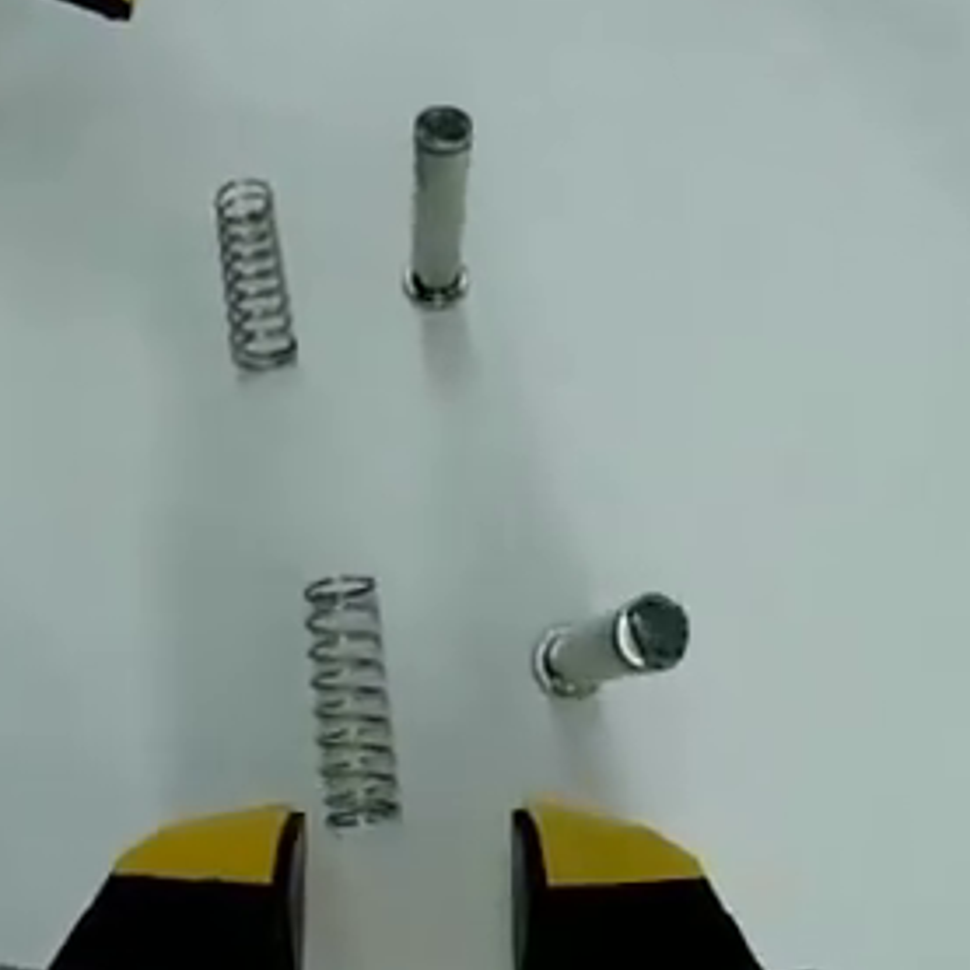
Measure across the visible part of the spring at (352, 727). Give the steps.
Actual size ≈ 5.6 cm
Opposite edges: (335, 575), (364, 829)
Apparent size = √((364 − 335)² + (829 − 575)²) = 256 px
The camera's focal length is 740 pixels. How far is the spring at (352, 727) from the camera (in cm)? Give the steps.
Depth = focal length × actual size / apparent size = 740 × 5.6 / 256 = 16.2 cm
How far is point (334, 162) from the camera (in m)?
0.20
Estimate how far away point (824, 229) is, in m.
0.19
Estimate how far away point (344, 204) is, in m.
0.19
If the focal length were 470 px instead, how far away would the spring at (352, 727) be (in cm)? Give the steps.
Depth = focal length × actual size / apparent size = 470 × 5.6 / 256 = 10.3 cm
